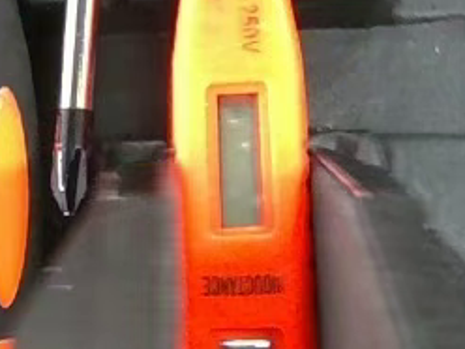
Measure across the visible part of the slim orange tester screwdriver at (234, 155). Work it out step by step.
Actual span ≈ 1.6 cm
Edges: (173, 155), (308, 155)
Apparent span = 308 - 173 = 135 px
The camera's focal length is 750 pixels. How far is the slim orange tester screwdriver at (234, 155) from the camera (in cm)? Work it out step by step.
Depth = focal length * actual span / apparent span = 750 * 1.6 / 135 = 8.9 cm
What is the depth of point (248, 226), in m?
0.09
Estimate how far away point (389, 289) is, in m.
0.07
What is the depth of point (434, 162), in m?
0.11
